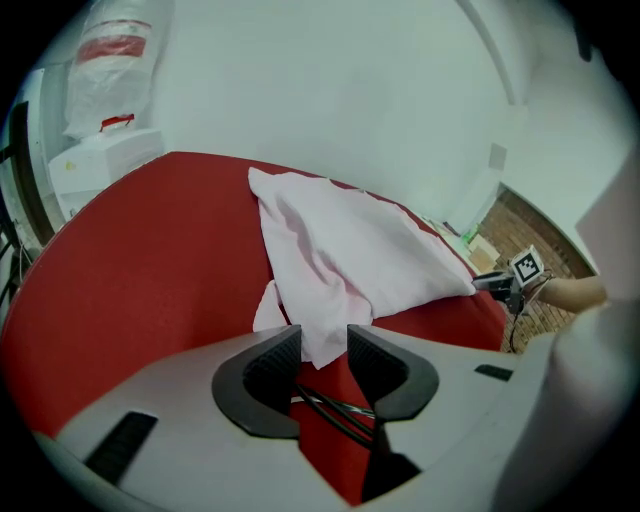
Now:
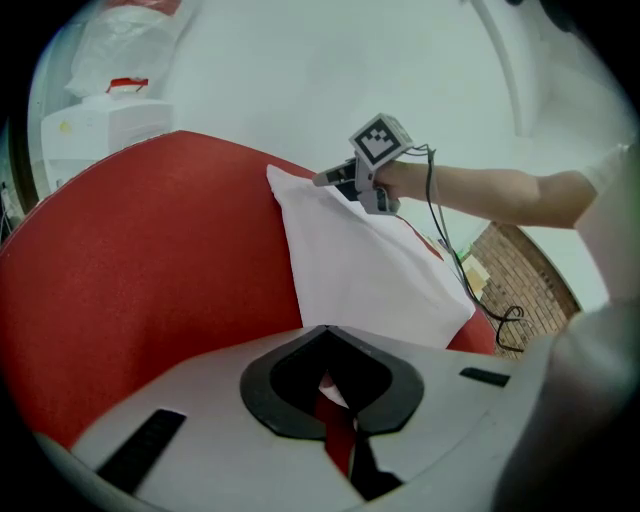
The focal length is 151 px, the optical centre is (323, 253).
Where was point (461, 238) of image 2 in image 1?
[468, 219]
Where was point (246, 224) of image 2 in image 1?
[225, 225]
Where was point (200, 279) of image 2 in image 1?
[183, 272]
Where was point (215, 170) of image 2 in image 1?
[201, 183]
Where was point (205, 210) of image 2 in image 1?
[190, 218]
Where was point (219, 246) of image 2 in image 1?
[200, 245]
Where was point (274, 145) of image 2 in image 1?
[259, 151]
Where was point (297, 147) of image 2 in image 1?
[281, 149]
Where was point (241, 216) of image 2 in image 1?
[221, 219]
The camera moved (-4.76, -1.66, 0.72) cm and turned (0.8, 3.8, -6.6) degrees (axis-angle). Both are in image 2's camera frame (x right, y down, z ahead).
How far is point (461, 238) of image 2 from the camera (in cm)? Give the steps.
Same point in image 1: (468, 219)
Lens distortion: too large to triangulate
Depth ~ 110.6 cm
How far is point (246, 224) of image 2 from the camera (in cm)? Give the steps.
Same point in image 1: (225, 225)
Lens distortion: too large to triangulate
Depth ~ 16.6 cm
